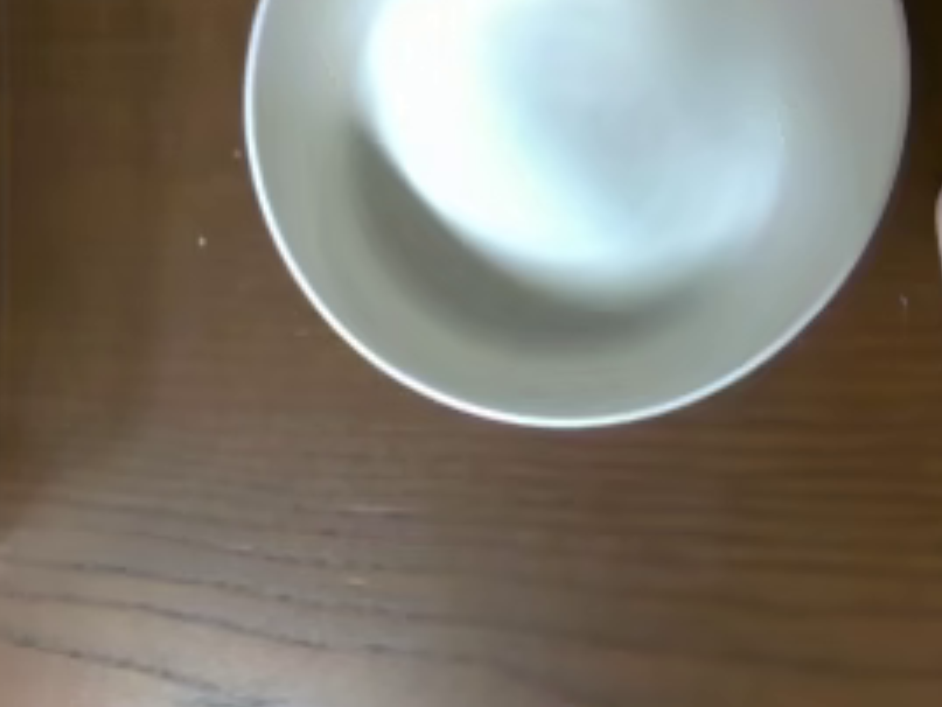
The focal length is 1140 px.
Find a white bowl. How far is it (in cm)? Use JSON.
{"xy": [572, 96], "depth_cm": 24.7}
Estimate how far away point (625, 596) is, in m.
0.26
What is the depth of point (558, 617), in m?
0.27
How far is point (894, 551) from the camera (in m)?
0.25
